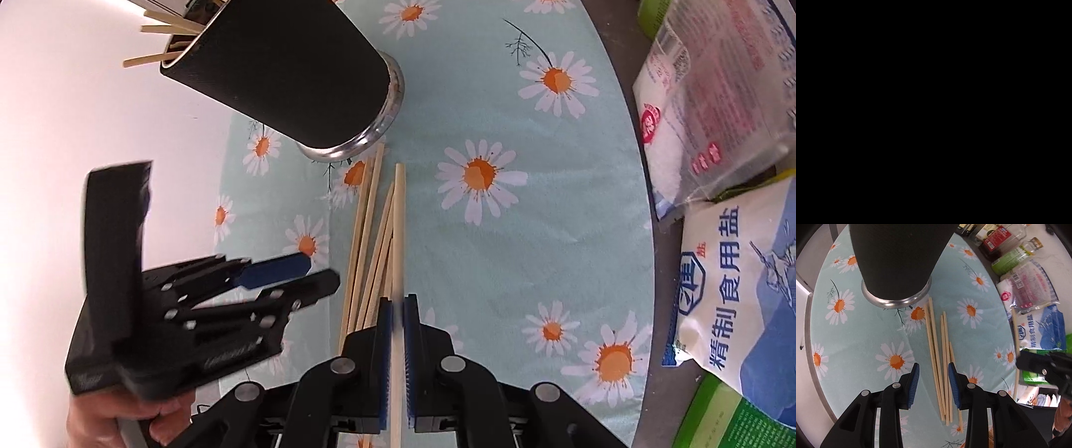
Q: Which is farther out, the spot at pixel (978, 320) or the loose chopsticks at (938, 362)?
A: The spot at pixel (978, 320)
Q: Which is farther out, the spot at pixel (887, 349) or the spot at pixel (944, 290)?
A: The spot at pixel (944, 290)
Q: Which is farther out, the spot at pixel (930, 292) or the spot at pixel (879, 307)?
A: The spot at pixel (930, 292)
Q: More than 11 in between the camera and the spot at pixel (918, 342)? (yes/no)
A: No
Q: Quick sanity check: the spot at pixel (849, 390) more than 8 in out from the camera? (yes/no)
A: No
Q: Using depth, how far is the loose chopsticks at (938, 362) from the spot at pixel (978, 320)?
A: Approximately 4.4 in
